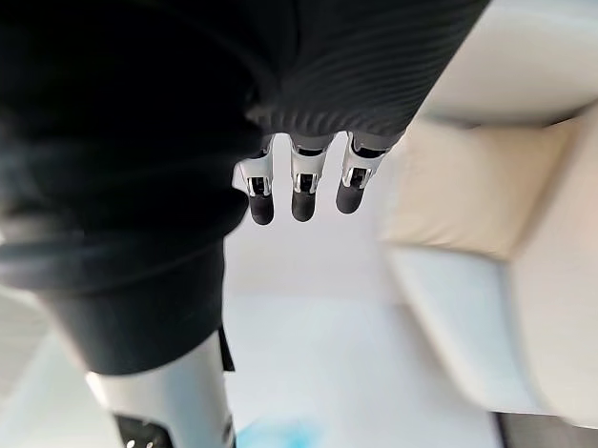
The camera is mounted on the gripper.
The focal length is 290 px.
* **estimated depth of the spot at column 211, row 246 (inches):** 2.4
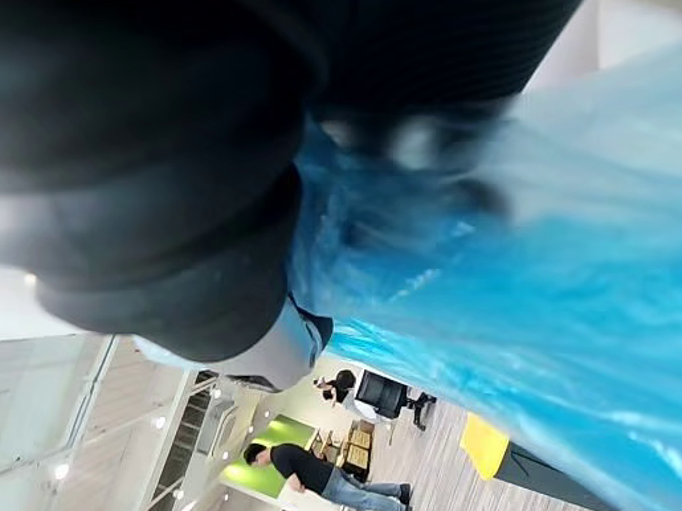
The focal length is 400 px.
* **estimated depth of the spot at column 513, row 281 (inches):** 3.6
